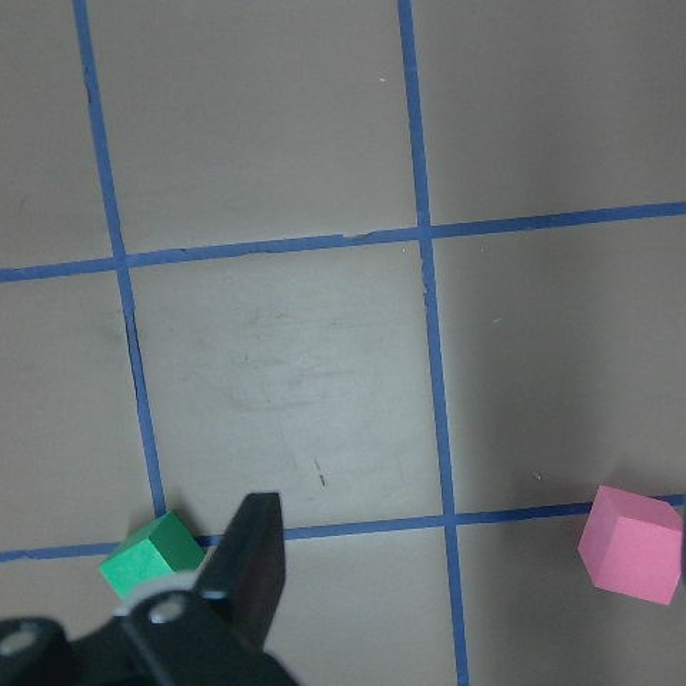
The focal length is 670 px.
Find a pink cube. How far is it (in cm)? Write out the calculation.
Position in the image: (633, 543)
Edges: (621, 593), (646, 497)
Size in the image = √((646 − 621)² + (593 − 497)²) = 99 px
Real size ≈ 7.5 cm
Depth = focal length × real size / size in the image = 670 × 7.5 / 99 = 50.8 cm
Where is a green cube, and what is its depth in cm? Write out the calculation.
Position in the image: (150, 556)
Edges: (133, 532), (162, 576)
Size in the image = √((162 − 133)² + (576 − 532)²) = 53 px
Real size ≈ 4.3 cm
Depth = focal length × real size / size in the image = 670 × 4.3 / 53 = 54.4 cm
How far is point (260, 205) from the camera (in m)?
0.512
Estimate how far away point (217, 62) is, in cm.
49.3
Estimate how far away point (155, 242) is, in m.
0.516
